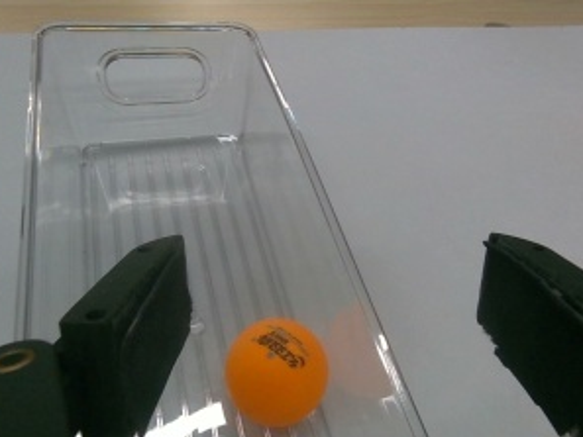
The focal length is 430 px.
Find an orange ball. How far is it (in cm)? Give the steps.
Location: (275, 361)
Edge pixels: (276, 318), (276, 426)
Span in the image = 426 − 318 = 108 px
True span ≈ 4.0 cm
Depth = focal length × true span / span in the image = 430 × 4.0 / 108 = 15.9 cm
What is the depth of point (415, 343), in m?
0.211
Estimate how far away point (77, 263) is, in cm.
20.5
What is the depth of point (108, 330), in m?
0.064
